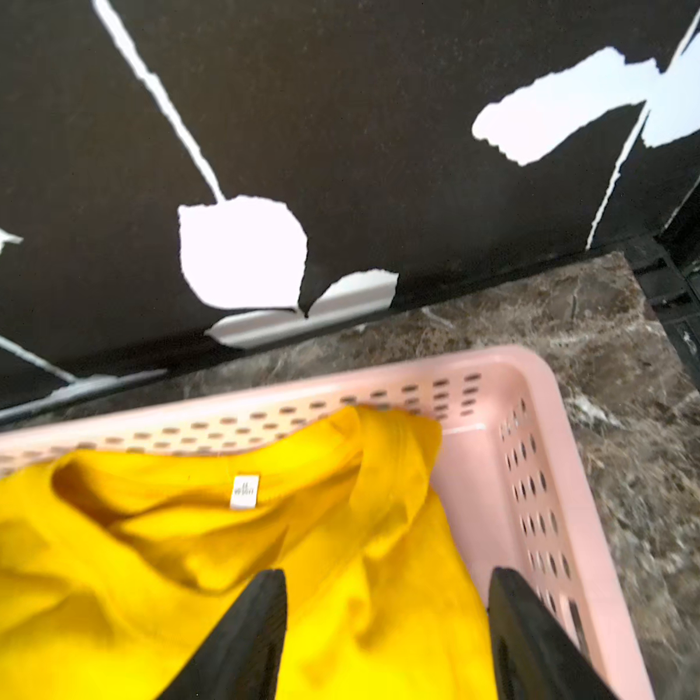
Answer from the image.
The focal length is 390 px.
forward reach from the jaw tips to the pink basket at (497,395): 102 mm.
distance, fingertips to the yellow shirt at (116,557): 164 mm.
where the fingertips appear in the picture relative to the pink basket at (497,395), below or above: Below.
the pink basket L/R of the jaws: Right.
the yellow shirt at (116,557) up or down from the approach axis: Down.
